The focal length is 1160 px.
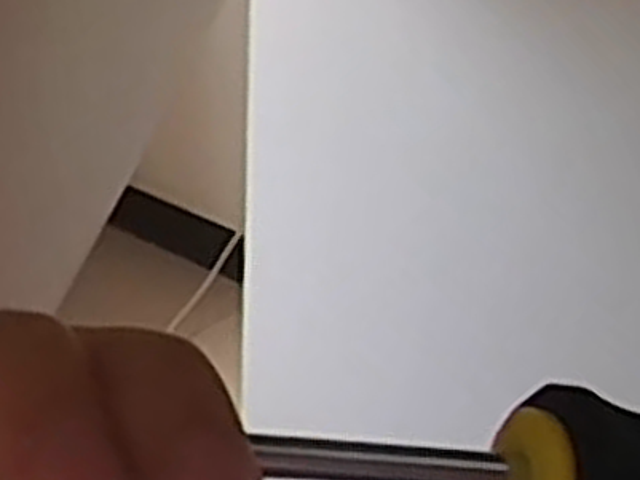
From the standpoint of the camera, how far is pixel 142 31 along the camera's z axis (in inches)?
24.06

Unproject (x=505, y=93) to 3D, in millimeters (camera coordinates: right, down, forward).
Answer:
(80, -64, 501)

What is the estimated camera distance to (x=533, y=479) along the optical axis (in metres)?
0.157

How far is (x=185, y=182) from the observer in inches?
62.28

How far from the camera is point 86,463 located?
0.122 metres

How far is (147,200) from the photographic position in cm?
161.7

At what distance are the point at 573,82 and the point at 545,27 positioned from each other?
0.029m

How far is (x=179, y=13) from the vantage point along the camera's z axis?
0.605 metres

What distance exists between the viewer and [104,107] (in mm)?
638

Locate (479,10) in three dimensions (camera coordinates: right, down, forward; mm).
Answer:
(65, -94, 472)

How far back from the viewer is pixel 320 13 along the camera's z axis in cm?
51.8

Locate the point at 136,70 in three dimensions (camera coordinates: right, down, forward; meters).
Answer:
(-0.100, -0.092, 0.625)

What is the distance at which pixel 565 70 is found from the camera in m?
0.473

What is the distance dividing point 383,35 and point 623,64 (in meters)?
0.108

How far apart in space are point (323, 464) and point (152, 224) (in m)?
1.502
